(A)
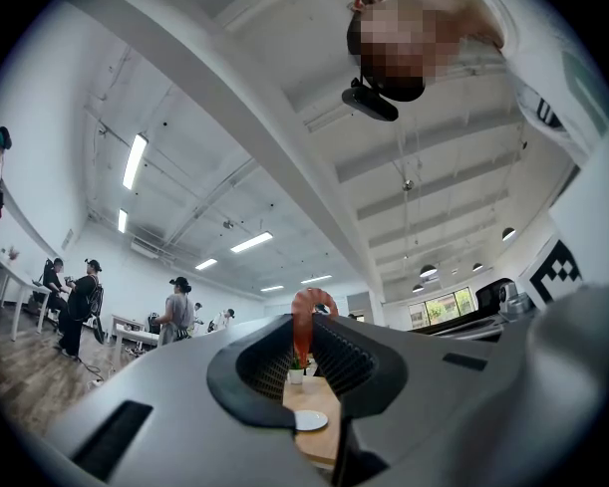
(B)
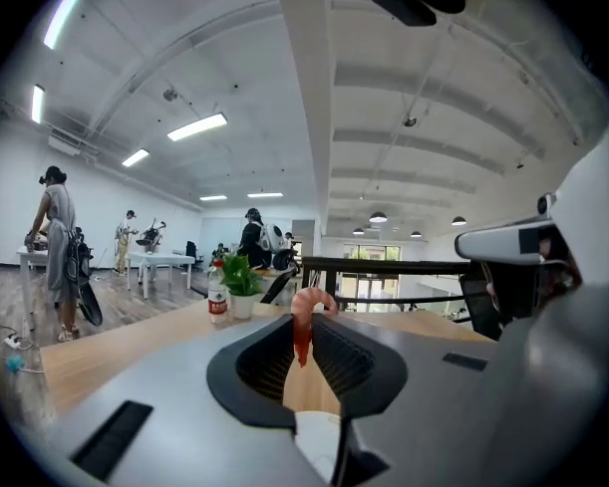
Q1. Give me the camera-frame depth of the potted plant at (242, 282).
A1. 0.52 meters

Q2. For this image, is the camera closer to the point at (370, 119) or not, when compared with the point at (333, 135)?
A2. Yep

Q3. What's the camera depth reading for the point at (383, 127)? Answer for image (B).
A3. 2.57 meters

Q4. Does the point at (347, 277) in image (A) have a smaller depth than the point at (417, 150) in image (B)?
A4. Nope

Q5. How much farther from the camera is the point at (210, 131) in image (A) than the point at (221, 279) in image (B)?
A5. 1.27 meters

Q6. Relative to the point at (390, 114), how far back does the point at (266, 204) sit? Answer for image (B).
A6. 3.79 meters

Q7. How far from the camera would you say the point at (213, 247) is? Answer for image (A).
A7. 4.66 meters

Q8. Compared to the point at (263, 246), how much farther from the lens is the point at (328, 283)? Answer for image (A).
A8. 1.57 meters

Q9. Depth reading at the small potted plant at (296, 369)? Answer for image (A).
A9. 0.81 meters

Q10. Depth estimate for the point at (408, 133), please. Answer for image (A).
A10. 2.00 meters

